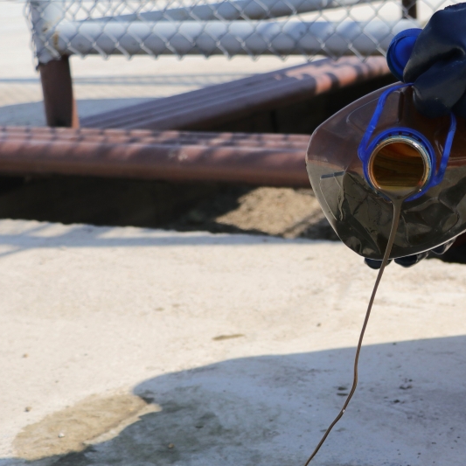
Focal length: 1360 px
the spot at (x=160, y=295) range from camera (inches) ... 70
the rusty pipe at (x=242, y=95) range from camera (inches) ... 105
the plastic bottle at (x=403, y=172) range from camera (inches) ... 47
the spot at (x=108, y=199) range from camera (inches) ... 99
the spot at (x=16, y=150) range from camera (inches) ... 86
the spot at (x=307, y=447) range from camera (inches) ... 54
